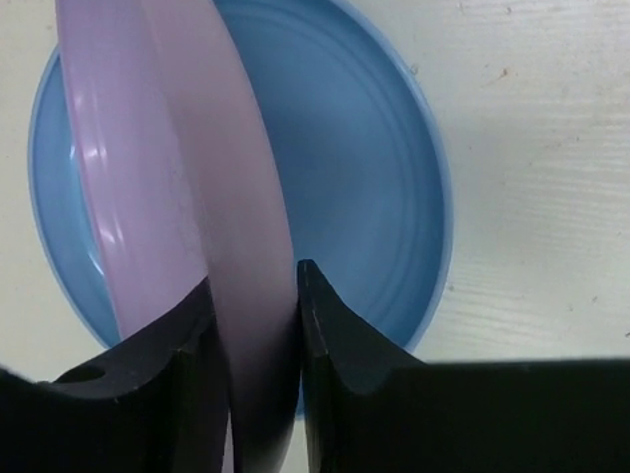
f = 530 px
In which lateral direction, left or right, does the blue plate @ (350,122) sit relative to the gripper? Right.
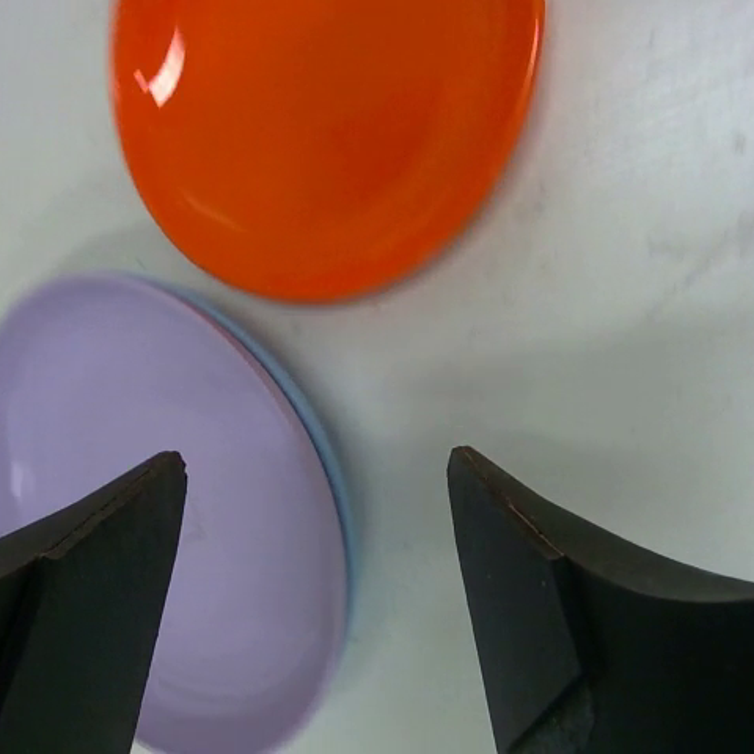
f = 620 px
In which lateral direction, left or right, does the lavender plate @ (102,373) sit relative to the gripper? Left.
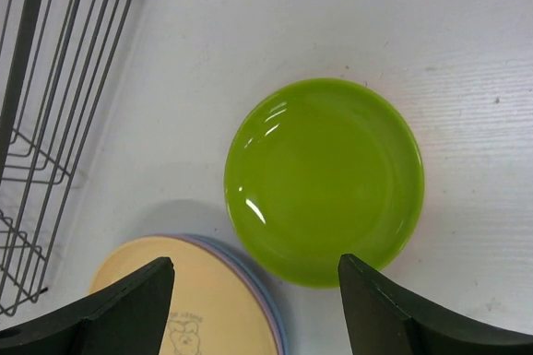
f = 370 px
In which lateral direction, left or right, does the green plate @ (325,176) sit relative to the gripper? Right.
